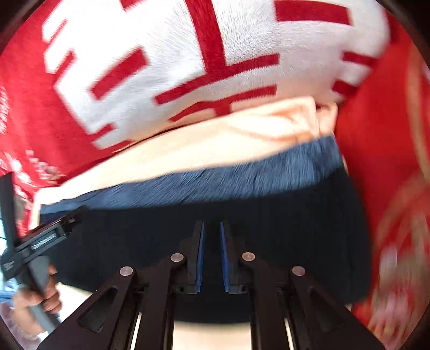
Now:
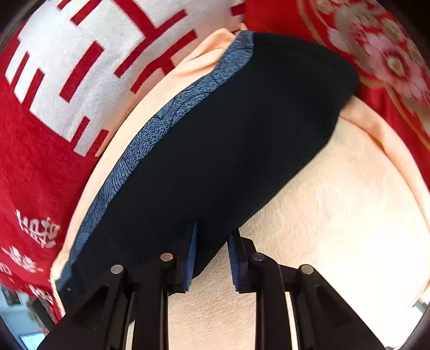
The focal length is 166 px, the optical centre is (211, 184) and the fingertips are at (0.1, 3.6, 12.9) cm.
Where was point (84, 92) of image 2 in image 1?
[116, 100]
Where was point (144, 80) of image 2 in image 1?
[188, 114]
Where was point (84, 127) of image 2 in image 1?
[110, 130]
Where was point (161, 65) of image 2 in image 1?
[215, 106]
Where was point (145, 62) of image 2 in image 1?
[195, 99]
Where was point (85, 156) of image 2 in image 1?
[103, 149]
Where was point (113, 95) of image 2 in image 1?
[147, 118]
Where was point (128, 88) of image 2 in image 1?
[167, 117]
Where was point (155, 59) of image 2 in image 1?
[210, 100]
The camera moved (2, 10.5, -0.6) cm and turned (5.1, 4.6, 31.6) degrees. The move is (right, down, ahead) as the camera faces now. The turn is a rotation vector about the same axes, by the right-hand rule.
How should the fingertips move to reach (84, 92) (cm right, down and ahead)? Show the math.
Match in image 1: (116, 100)
Lens distortion: too large to triangulate
Depth by eye ≈ 13.5 cm
Right of the camera ≈ -15.5 cm
Down from the camera ≈ -11.2 cm
From the fingertips = (right, down, depth) - fingertips = (-15.5, -11.2, 13.5) - (0.1, 3.6, 12.9) = (-15.6, -14.8, 0.6) cm
Between the fingers? no
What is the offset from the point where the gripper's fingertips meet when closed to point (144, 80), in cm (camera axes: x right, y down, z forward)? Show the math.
Match in image 1: (188, 114)
Lens distortion: too large to triangulate
Depth by eye ≈ 17.8 cm
Right of the camera ≈ -8.9 cm
Down from the camera ≈ -13.9 cm
From the fingertips = (right, down, depth) - fingertips = (-8.9, -13.9, 17.8) - (0.1, 3.6, 12.9) = (-9.0, -17.5, 4.9) cm
Between the fingers? no
